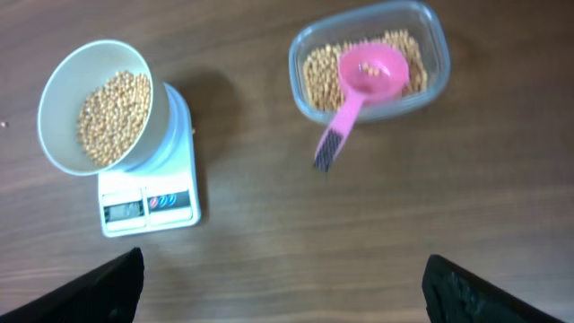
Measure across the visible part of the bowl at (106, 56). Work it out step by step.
Real size ≈ 16.9 cm
Opposite edges: (37, 114), (167, 98)
Size in the image = √((167 - 37)² + (114 - 98)²) = 131 px
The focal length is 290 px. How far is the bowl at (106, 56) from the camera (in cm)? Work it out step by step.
Distance from the camera = focal length × real size / size in the image = 290 × 16.9 / 131 = 37.4 cm
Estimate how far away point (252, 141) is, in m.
0.399
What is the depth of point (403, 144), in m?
0.350
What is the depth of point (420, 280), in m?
0.322
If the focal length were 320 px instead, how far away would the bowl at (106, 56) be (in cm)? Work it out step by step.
Distance from the camera = focal length × real size / size in the image = 320 × 16.9 / 131 = 41.3 cm
